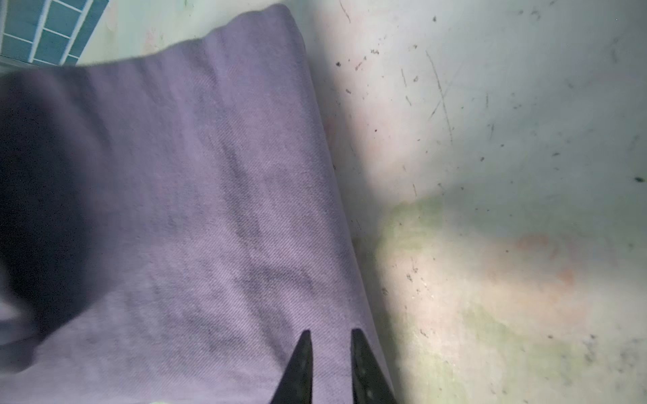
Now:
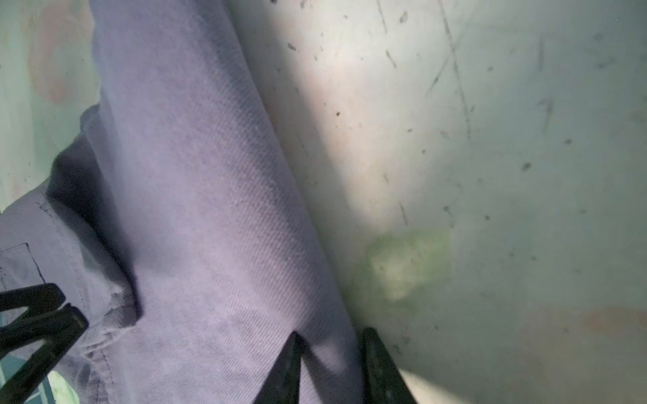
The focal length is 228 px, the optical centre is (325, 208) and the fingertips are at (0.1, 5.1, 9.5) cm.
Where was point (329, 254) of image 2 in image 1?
[366, 217]
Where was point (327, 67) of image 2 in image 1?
[370, 104]
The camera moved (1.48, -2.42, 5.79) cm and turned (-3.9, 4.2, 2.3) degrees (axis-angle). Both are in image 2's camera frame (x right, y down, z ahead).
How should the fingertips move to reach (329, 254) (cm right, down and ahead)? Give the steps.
Same point in image 1: (366, 217)
Lens distortion: small
Corrected for the turn = (366, 217) rotated by (3.9, -4.2, -2.3) degrees = (349, 200)
Disparity in y = 200 - 254 = -54 px
Pixels from centre = 200 - 208 = -8 px
Depth = (focal length × move down - pixels from centre × move ahead) / disparity = (228 × (-2.42) - (-8) × 5.79) / (-54) = (-551.76 - (-46.32)) / (-54) = -505.44 / (-54) = 9.4 cm
Right of the camera = (x - centre x) × depth / focal length = (329 - 325) × 9.4 / 228 = 0.2 cm
Down from the camera = (y - centre y) × depth / focal length = (254 - 208) × 9.4 / 228 = 1.9 cm
From the fingertips = (right, down, depth) - fingertips = (0.2, 1.9, 9.4) - (0.1, 5.1, 9.5) = (0.1, -3.2, -0.1) cm
Would closing now pinch that exact spot? no
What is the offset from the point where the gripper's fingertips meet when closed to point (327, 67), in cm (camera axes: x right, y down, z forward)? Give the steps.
Same point in image 1: (370, 104)
Lens distortion: small
Corrected for the turn = (370, 104) rotated by (3.9, -4.2, -2.3) degrees = (349, 84)
Disparity in x = 349 - 327 = 22 px
Pixels from centre = 349 - 325 = 24 px
Depth = (focal length × move right - pixels from centre × move ahead) / disparity = (228 × 1.48 - 24 × 5.79) / 22 = (337.44 - 138.96) / 22 = 198.48 / 22 = 9.0 cm
Right of the camera ≈ 0.1 cm
Down from the camera ≈ -5.2 cm
From the fingertips = (right, down, depth) - fingertips = (0.1, -5.2, 9.0) - (0.1, 5.1, 9.5) = (0.0, -10.3, -0.5) cm
Would closing now pinch that exact spot? no
